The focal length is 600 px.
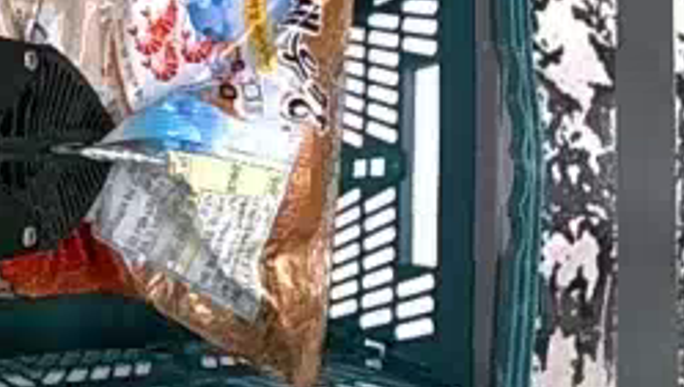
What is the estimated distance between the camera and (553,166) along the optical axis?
1682 millimetres

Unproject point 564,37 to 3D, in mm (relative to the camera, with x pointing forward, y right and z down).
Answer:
(1722, 628, -449)

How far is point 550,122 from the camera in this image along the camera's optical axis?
1.681 meters

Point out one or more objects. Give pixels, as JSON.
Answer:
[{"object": "green-blue crate", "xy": [512, 166]}, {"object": "blue-and-copper snack bag", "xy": [226, 179]}]

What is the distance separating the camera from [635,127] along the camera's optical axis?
190.9 centimetres

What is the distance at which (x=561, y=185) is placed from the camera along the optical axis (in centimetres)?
170.1

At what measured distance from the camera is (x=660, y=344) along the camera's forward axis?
1964 mm

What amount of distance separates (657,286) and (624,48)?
749mm

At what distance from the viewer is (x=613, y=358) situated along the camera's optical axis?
5.984 ft

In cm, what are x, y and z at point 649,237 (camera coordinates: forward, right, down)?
(193.9, 94.3, 13.1)

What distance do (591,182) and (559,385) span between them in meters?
0.571

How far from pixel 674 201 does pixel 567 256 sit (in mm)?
571

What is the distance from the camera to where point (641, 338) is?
6.241 ft

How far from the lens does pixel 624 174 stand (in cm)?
187.3

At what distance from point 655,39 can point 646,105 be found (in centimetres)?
23.0
